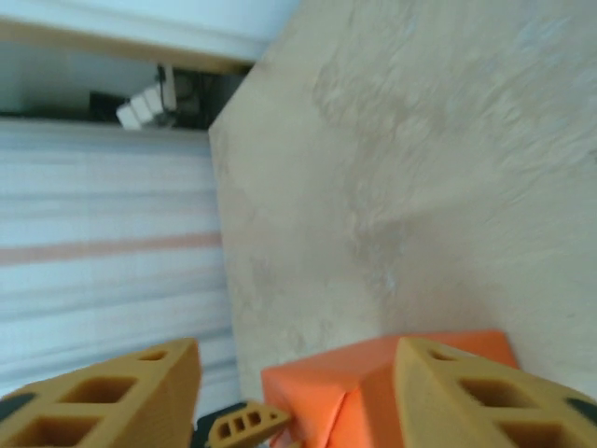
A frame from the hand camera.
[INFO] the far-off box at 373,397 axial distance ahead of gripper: 0.080m
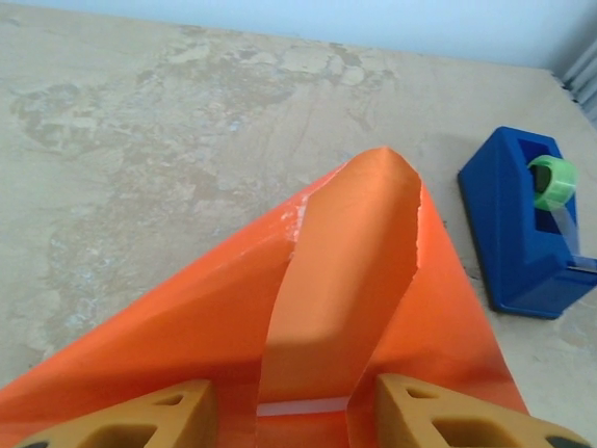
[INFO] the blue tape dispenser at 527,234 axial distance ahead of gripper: 0.210m
